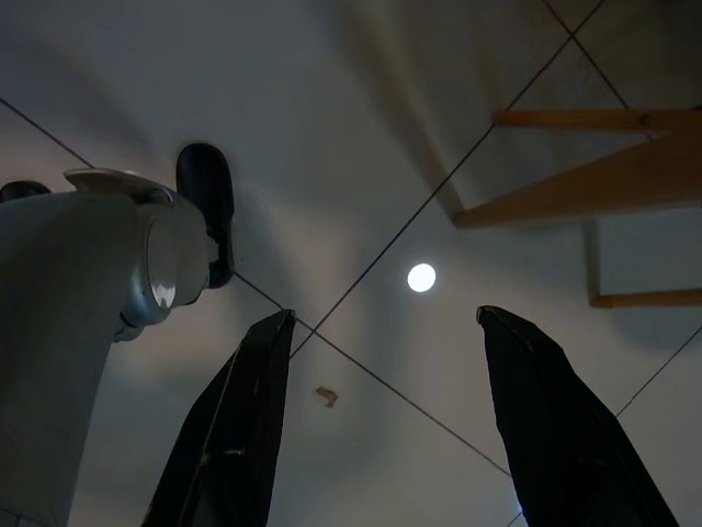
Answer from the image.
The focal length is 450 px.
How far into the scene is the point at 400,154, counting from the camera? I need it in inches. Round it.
~26 inches
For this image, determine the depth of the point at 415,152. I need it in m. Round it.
~0.67 meters
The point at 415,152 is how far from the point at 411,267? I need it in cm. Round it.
~18 centimeters
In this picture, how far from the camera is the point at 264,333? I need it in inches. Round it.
~4 inches
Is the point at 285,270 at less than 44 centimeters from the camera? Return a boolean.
false
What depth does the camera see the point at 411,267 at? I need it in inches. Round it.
~28 inches
